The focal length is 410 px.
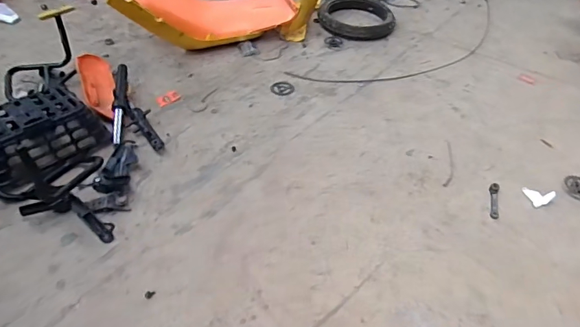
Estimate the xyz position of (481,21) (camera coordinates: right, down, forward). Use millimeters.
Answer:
(972, -725, 1950)

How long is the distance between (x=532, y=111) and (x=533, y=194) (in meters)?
0.451

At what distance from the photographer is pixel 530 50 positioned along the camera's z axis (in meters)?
1.788

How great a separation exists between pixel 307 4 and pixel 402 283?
1187 millimetres

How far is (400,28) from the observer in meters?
1.832

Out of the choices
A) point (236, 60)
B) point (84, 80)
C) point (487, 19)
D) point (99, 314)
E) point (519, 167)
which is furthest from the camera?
point (487, 19)

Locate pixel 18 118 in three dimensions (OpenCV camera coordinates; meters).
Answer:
(-0.737, -0.130, 1.248)

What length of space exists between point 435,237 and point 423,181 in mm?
191

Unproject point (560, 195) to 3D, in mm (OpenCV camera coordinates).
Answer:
(818, 98, 1160)

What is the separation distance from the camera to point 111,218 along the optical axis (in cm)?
112.1

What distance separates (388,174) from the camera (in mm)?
1241

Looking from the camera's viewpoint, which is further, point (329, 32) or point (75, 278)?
point (329, 32)

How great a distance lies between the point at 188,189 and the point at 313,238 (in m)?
0.402

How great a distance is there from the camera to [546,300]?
37.61 inches

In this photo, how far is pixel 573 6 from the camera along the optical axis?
2088 mm

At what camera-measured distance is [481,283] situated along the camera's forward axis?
39.10 inches

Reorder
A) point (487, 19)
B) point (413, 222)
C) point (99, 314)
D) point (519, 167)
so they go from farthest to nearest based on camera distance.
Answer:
1. point (487, 19)
2. point (519, 167)
3. point (413, 222)
4. point (99, 314)

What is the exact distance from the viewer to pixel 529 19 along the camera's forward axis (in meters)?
2.001

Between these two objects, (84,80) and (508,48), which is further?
(508,48)

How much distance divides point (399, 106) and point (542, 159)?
51.3 centimetres

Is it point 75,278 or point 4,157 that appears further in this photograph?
point 4,157

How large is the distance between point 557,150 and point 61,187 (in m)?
1.519

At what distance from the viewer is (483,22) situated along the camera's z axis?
194.7 cm
